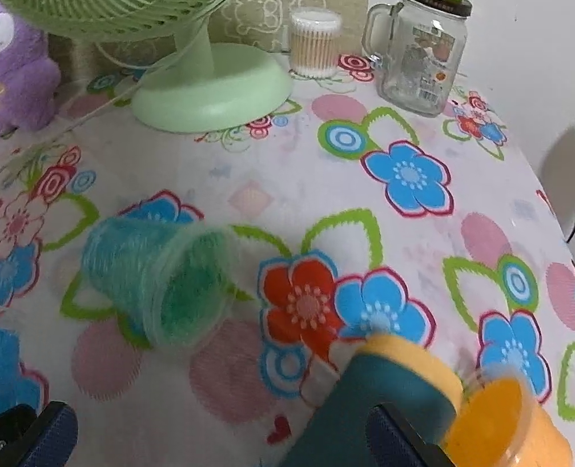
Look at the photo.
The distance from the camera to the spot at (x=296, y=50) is 365 millimeters.
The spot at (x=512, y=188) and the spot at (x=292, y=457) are 323 millimeters apart.
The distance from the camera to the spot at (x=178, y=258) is 163 millimeters.
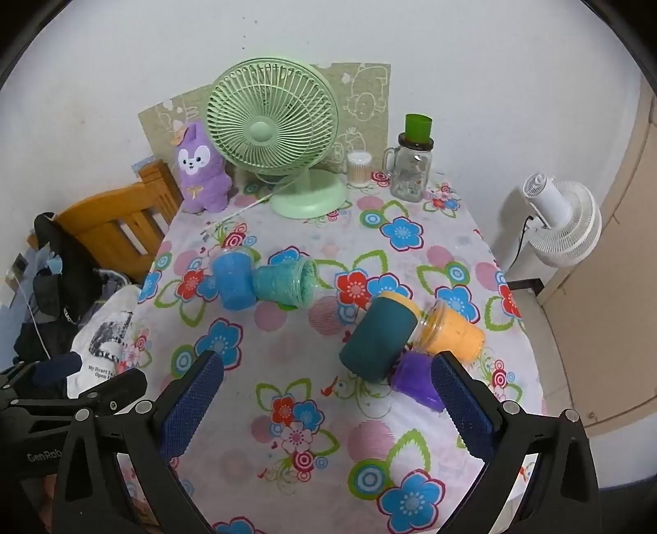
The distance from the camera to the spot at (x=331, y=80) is 409 millimeters.
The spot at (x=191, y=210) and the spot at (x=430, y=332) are 575 millimeters apart.
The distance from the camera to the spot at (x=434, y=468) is 229 millimeters.
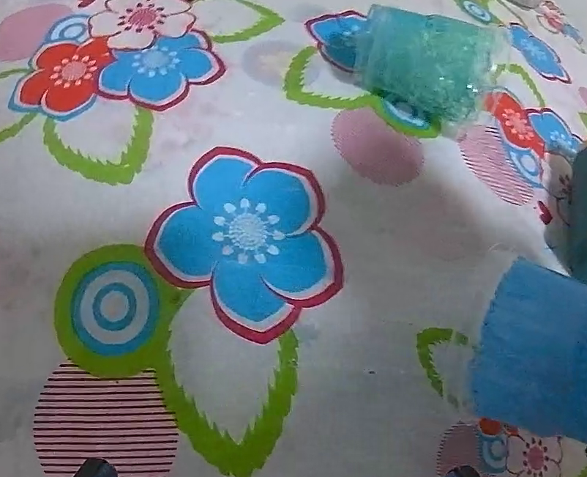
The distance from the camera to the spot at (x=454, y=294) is 212 millimeters.
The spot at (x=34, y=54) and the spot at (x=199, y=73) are 108 millimeters apart.
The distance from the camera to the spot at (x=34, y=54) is 232 millimeters.
